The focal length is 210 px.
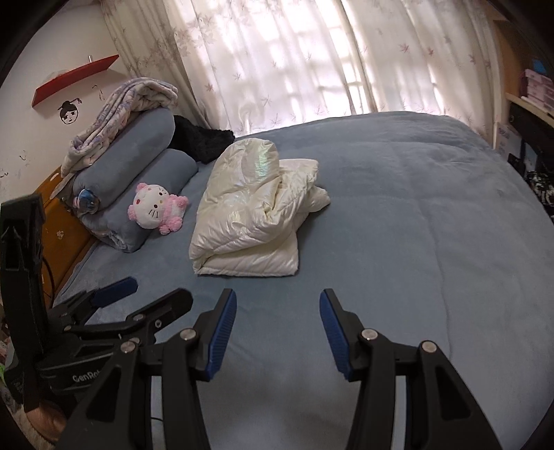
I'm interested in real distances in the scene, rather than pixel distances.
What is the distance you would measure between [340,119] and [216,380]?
1.186 meters

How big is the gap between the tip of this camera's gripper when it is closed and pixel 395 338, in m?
0.243

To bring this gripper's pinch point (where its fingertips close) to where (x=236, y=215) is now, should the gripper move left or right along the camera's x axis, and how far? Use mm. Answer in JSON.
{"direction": "left", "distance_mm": 74}

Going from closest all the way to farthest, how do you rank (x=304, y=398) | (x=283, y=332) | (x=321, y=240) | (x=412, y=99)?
(x=304, y=398)
(x=283, y=332)
(x=321, y=240)
(x=412, y=99)

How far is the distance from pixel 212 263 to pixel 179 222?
1.094 ft

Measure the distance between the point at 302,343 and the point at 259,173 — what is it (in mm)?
318

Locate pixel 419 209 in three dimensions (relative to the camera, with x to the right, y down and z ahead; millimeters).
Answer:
(333, -65, 410)

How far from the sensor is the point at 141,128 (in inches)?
27.62

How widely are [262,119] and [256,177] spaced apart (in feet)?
3.133

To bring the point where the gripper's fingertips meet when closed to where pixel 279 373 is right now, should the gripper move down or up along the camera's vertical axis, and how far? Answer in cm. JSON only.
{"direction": "down", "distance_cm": 16.7}

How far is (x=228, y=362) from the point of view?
1.005ft

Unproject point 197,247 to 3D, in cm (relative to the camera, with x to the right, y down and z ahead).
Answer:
(-16.4, 2.1, 42.1)

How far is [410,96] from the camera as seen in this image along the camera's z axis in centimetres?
78.7

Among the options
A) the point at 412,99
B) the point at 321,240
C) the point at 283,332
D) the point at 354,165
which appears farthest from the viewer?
the point at 412,99

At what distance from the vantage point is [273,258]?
0.398 m

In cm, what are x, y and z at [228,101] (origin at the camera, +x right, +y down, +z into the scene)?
(-29.8, -83.9, 109.1)

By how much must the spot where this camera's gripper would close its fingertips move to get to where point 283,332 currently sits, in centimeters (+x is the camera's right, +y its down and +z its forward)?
(1.0, 11.8, 19.3)

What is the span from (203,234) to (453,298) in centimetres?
48.2

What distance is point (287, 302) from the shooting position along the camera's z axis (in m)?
0.362

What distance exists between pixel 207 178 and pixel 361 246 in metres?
0.741

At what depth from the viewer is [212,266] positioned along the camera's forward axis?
17.54 inches

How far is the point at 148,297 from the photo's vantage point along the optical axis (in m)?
0.482

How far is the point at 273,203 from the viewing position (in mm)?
384

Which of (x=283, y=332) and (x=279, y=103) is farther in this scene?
(x=279, y=103)

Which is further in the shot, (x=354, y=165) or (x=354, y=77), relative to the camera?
(x=354, y=77)

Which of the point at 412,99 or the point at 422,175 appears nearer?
the point at 422,175

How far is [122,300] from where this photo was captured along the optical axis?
0.499 meters
